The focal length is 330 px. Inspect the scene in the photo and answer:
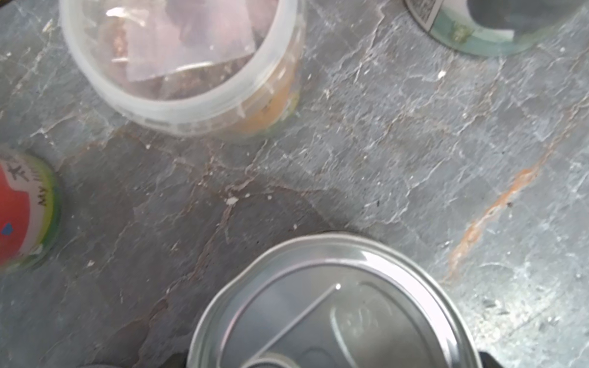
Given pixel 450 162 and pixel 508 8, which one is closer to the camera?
pixel 508 8

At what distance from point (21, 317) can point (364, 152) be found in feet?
0.570

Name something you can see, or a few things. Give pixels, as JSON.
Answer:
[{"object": "clear tub", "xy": [184, 15]}, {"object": "silver pull-tab tin", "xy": [336, 311]}]

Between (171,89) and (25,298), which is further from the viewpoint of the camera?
(25,298)

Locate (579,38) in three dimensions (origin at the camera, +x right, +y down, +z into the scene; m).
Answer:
(0.128, -0.061, 0.136)

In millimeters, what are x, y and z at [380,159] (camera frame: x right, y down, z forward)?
(40, -11, 145)

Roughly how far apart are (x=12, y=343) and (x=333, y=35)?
200 mm

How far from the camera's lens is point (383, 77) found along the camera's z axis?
0.486 ft

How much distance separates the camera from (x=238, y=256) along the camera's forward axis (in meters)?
0.150

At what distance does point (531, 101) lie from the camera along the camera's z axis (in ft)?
0.449

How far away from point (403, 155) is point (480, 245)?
1.93 inches

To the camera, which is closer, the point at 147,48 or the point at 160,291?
the point at 147,48

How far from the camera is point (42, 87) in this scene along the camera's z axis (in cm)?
17.3

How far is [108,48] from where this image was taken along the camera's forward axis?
9.9cm

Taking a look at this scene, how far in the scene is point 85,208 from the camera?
0.163 m

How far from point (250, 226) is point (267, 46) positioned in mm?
81

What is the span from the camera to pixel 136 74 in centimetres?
9.8

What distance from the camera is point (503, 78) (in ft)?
0.458
